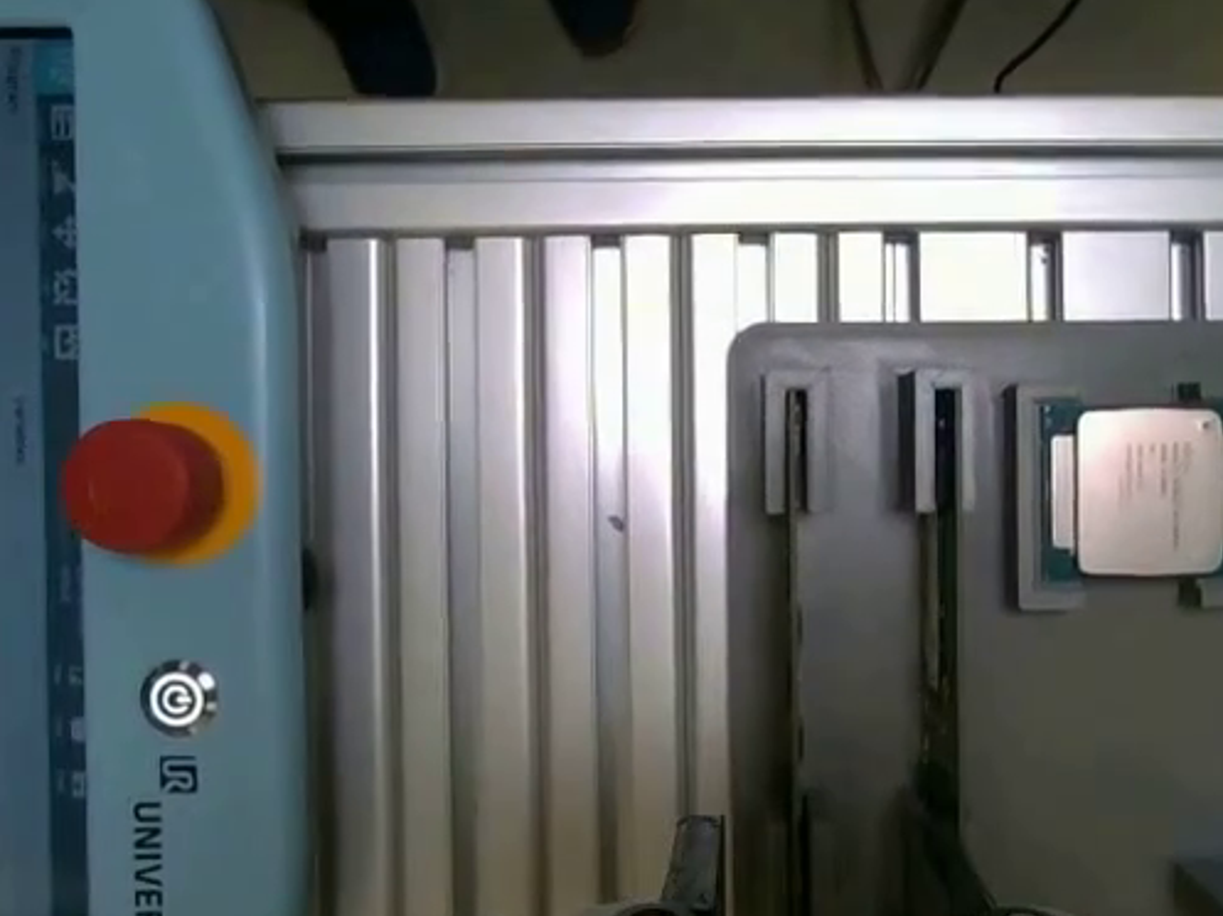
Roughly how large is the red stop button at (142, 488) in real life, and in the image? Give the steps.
Physical span: about 2.8 cm
Endpoints: (142, 419), (142, 552)
Span in the image = 552 - 419 = 133 px
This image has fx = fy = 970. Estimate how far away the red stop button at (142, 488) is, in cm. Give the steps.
Distance from the camera = focal length * physical span / span in the image = 970 * 2.8 / 133 = 20.4 cm
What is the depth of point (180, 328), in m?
0.22
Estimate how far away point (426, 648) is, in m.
0.27
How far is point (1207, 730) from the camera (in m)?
0.26
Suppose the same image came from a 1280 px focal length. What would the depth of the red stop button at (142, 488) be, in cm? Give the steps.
Distance from the camera = focal length * physical span / span in the image = 1280 * 2.8 / 133 = 26.9 cm
